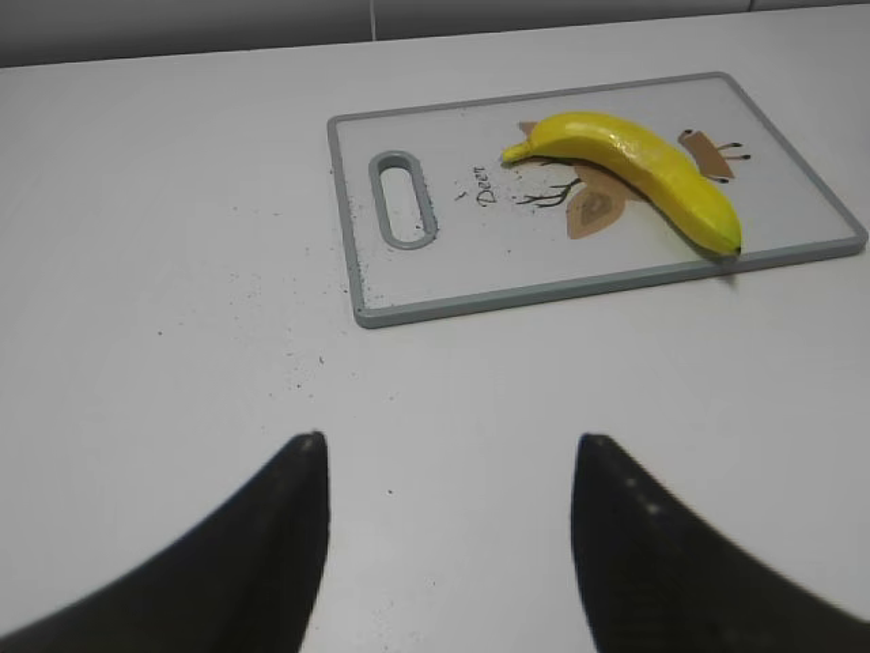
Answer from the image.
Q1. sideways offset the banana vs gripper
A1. Right: 11.6 cm

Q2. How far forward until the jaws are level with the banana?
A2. Approximately 40.3 cm

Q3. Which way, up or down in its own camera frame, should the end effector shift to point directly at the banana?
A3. Up

